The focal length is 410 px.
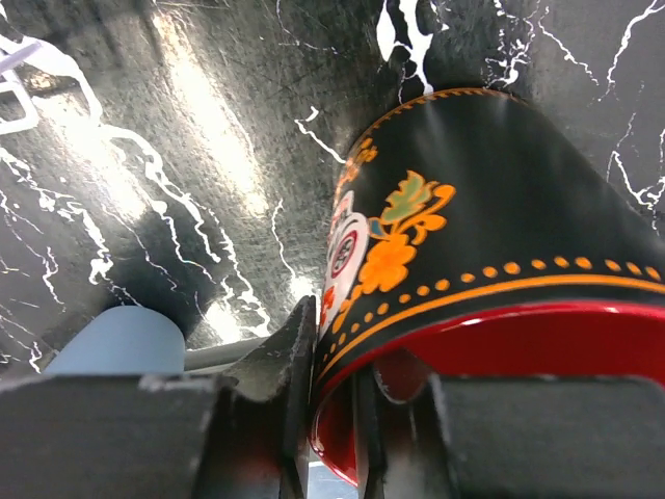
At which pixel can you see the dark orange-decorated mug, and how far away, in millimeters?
(488, 239), 82 millimeters

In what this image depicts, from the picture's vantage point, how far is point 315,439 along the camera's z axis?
0.104m

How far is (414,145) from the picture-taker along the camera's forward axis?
12.6 cm

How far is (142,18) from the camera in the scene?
0.144 meters

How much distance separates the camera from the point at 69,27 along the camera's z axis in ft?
0.480

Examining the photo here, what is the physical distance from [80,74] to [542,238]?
0.569 ft

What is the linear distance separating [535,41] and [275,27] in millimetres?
95

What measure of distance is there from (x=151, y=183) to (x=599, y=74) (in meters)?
0.192

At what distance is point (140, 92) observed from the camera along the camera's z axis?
161 millimetres

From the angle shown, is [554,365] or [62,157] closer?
[554,365]

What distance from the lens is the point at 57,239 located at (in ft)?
0.679

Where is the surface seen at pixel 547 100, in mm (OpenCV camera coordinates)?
(84, -61, 161)

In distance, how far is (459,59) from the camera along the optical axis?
15.2 centimetres

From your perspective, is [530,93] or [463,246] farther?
[530,93]

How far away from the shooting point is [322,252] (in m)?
0.210

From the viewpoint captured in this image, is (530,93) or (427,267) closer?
(427,267)

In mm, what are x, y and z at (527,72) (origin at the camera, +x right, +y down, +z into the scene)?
(73, -70, 154)

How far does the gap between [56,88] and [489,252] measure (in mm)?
175
